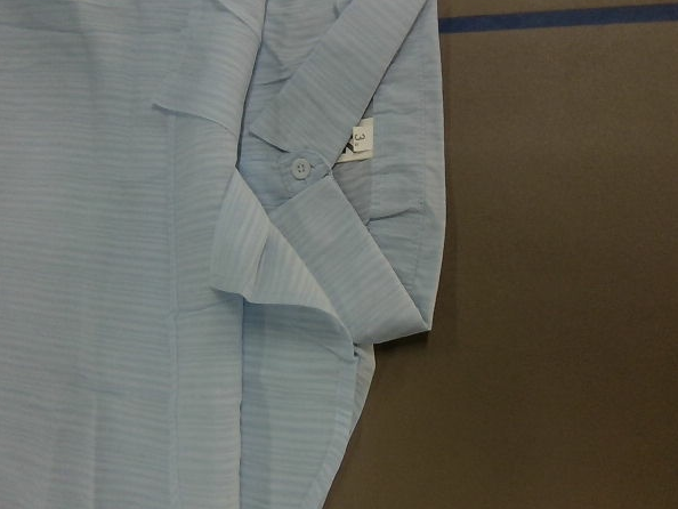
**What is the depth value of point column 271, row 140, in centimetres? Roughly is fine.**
approx. 32 centimetres

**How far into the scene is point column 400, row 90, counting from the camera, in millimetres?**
approx. 308 millimetres

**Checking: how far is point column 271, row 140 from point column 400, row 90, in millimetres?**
approx. 82 millimetres

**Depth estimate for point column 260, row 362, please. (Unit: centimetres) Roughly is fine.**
approx. 30 centimetres

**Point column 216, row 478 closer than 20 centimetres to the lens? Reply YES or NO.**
NO

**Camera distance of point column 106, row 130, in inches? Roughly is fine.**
approx. 14 inches

